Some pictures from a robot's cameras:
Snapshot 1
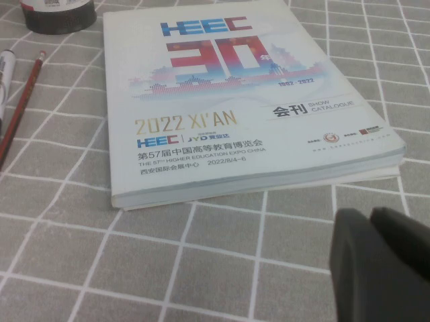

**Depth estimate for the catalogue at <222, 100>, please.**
34.5 centimeters

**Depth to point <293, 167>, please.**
28.4 centimeters

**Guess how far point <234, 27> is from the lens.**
44.5 centimeters

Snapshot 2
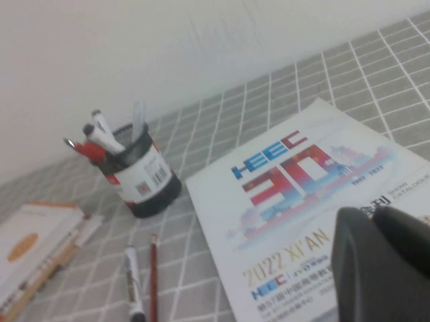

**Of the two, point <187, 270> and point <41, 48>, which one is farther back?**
point <41, 48>

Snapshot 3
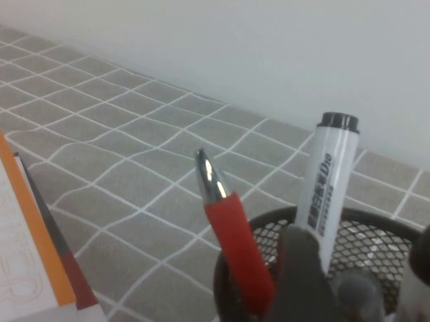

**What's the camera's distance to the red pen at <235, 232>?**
15.7 centimeters

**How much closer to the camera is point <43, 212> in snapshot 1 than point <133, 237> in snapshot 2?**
25.9 centimeters

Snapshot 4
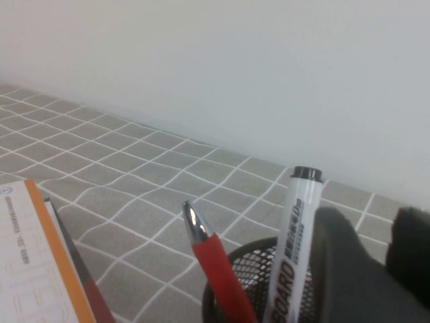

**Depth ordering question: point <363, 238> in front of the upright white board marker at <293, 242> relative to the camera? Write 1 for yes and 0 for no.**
0

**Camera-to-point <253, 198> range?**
42.2 centimeters

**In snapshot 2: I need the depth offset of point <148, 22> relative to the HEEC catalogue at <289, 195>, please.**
33.8 centimeters

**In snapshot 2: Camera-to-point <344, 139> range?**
44.4 centimeters

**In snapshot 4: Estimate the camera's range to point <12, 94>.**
66.6 centimeters

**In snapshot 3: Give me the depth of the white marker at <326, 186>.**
18.0 centimeters

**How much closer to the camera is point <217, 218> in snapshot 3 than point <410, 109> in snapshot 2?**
31.0 centimeters

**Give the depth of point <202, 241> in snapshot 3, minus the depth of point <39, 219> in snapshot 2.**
-28.6 centimeters

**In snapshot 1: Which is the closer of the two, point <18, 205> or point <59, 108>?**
point <18, 205>

